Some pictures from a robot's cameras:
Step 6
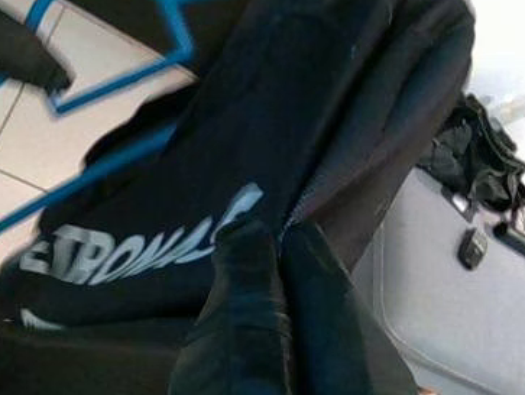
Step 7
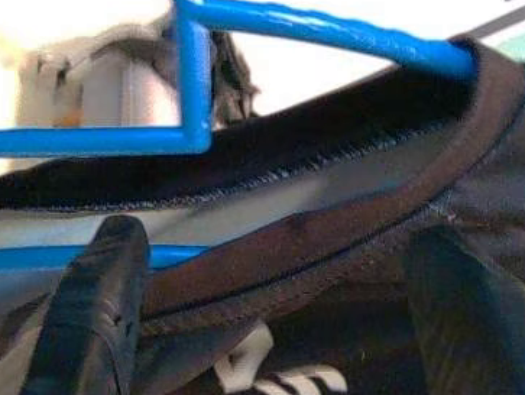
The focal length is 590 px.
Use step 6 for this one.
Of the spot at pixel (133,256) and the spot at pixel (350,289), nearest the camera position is the spot at pixel (350,289).
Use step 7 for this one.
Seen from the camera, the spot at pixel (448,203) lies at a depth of 10.8 cm.
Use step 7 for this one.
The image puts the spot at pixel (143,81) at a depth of 98.3 cm.
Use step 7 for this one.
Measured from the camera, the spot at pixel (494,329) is 7.5 cm away.
